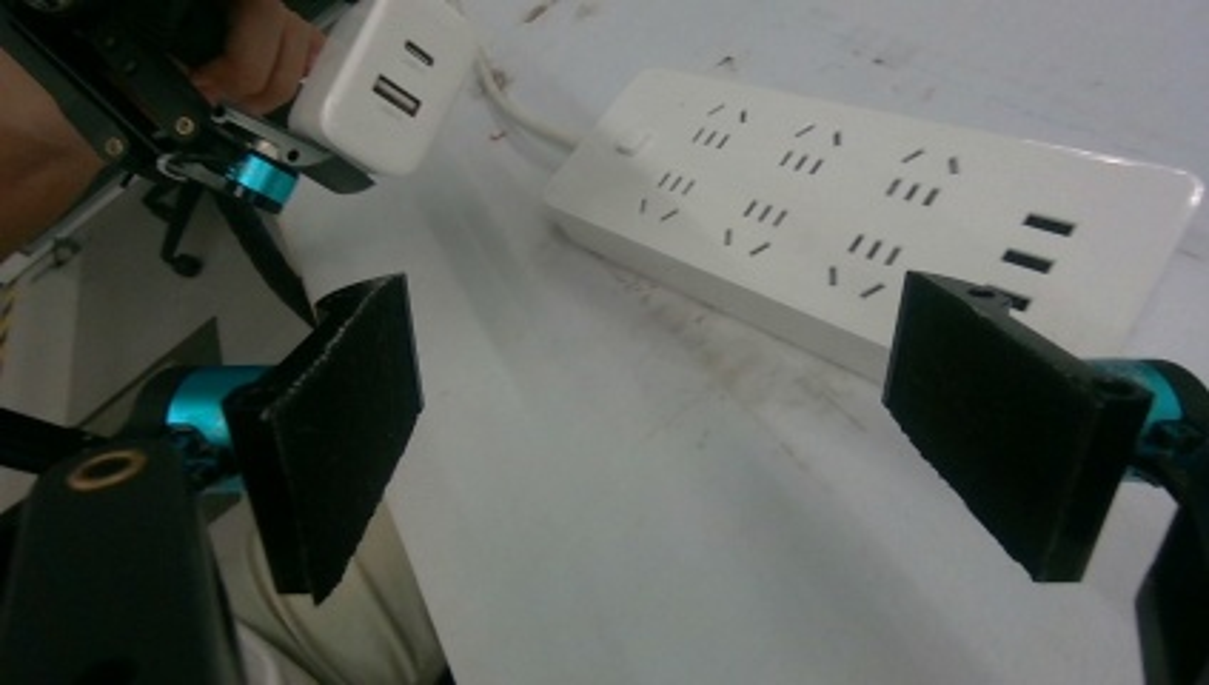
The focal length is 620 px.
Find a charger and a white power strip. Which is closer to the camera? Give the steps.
Charger: pixel (397, 58), depth: about 15.6 cm
White power strip: pixel (774, 198), depth: about 22.8 cm
Depths: 15.6 < 22.8
Answer: charger
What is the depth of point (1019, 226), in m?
0.185
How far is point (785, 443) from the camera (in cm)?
21.4
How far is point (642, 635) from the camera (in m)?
0.203
